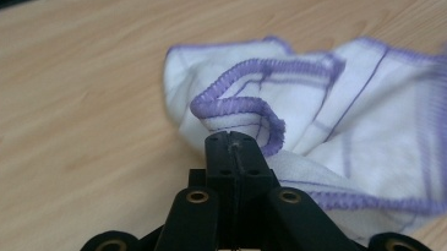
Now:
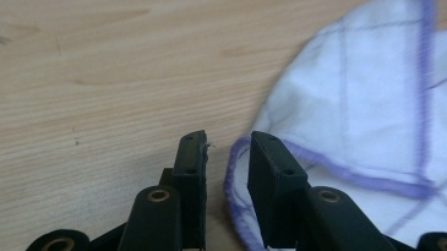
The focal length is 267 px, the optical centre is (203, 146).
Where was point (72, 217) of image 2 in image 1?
out of view
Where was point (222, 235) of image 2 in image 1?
out of view
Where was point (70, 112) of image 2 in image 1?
out of view
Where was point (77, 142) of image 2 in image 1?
out of view
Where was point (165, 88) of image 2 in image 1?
[8, 221]
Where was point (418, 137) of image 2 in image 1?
hidden
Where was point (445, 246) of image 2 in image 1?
on the gripper
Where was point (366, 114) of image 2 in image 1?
hidden
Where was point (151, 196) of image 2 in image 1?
on the gripper
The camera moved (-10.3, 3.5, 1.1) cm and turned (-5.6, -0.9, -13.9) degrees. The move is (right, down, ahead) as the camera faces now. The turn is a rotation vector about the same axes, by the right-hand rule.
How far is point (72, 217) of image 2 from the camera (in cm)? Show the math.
In image 1: out of view, so can't triangulate
Depth by eye ≈ 12.0 cm
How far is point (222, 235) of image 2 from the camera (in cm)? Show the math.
In image 1: out of view, so can't triangulate
Depth by eye ≈ 12.1 cm
